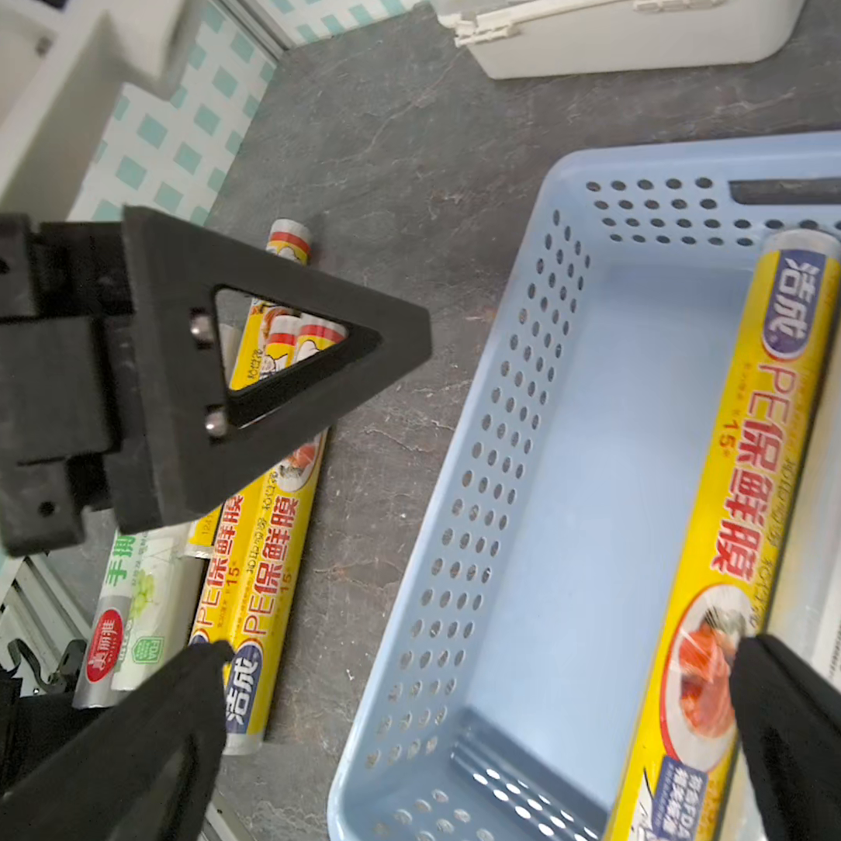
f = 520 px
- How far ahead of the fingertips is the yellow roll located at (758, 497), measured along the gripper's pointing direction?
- 4.9 inches more.
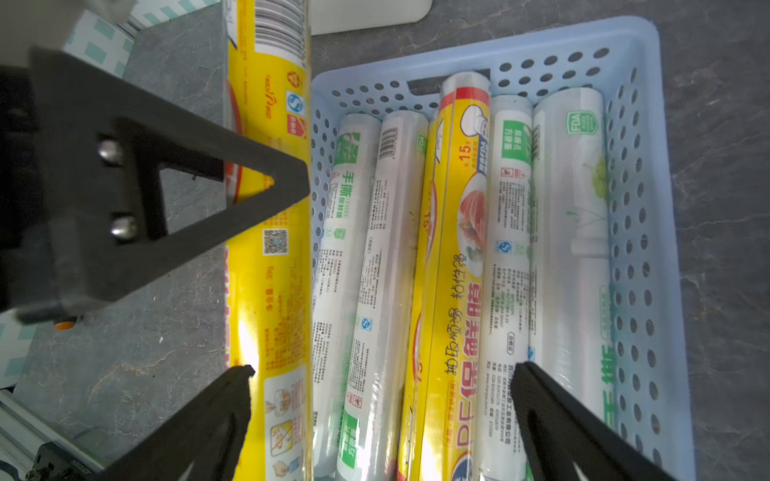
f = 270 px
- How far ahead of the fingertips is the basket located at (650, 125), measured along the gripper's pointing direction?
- 4.1 inches more.
